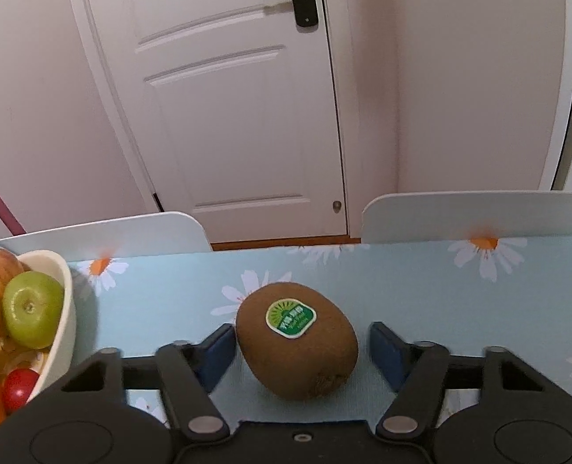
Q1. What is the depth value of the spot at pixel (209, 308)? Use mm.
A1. It's about 193 mm away.

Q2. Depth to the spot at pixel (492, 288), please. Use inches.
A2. 6.5 in.

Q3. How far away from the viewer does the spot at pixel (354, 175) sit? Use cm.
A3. Estimated at 116.2 cm.

